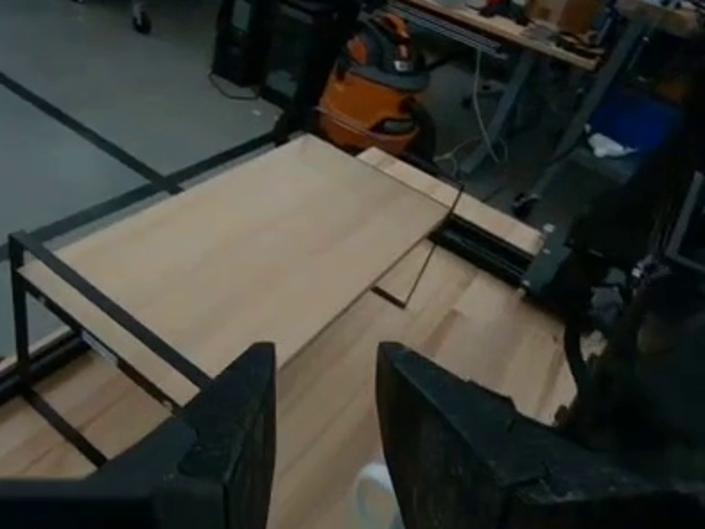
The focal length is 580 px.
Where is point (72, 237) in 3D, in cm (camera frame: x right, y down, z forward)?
(-95.7, -9.3, 188.7)

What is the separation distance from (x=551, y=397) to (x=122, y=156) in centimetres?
211.9

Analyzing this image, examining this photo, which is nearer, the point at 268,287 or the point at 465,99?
the point at 268,287

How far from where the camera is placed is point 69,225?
6.325 ft

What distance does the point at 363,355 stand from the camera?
0.654 metres

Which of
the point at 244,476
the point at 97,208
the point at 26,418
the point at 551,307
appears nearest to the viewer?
the point at 244,476

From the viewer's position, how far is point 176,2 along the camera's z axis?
3.991 m

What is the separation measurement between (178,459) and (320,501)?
0.477 meters

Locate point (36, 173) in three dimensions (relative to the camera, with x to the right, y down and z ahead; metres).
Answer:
(-1.211, -0.353, 2.102)

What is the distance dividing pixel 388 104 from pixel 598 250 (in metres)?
2.203

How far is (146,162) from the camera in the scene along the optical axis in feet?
7.752

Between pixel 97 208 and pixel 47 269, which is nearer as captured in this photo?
pixel 47 269

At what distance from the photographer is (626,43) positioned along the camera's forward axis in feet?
8.014

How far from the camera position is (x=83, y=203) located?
2038 millimetres

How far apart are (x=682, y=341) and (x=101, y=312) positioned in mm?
347

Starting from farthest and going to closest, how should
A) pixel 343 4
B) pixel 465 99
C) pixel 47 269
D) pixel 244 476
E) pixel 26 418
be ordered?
pixel 465 99 > pixel 343 4 > pixel 26 418 > pixel 47 269 > pixel 244 476

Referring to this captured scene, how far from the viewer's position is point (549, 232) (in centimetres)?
91.7

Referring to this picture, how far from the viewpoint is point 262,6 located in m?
2.945

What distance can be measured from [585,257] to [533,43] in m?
2.111

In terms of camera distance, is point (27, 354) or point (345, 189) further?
point (345, 189)

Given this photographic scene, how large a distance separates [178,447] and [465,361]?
0.656 metres

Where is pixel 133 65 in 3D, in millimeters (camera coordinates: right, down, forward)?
(-1199, -1093, 3068)

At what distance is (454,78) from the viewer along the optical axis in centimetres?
406.5
